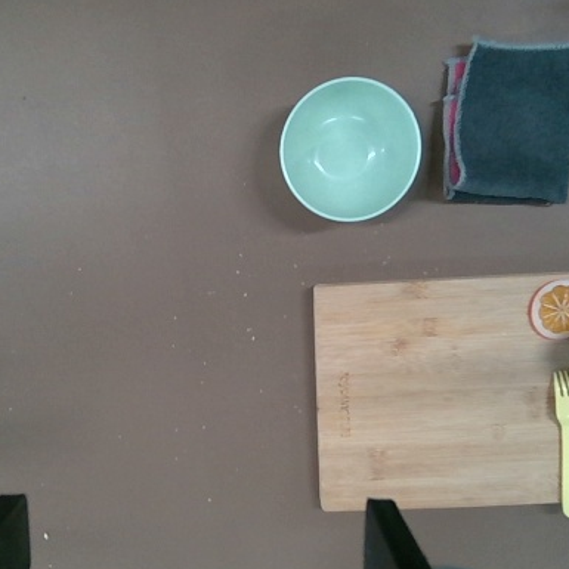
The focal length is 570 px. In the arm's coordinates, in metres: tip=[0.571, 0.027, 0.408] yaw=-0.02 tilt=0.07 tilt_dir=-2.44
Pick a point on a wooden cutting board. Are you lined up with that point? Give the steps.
Wooden cutting board: pixel (435, 368)
Going straight down, the gripper lands at: (248, 296)
Error right in the picture ≈ 0.183 m
Error up in the picture ≈ -0.071 m
Picture right, in the arm's axes = (cos(yaw), sin(yaw)) = (cos(-0.02), sin(-0.02)) = (1.000, -0.020)
Picture up, in the arm's axes = (-sin(yaw), cos(yaw)) = (0.020, 1.000)
Move = error right × picture right + error up × picture up = 0.183 × (1.000, -0.020) + (-0.071) × (0.020, 1.000) = (0.182, -0.075) m
New position = tip + move = (0.571, 0.027) + (0.182, -0.075) = (0.753, -0.048) m
Length of the move = √(0.182² + (-0.075)²) = 0.197 m
Lined up (within 0.02 m)? 0.197 ≥ 0.02, so no
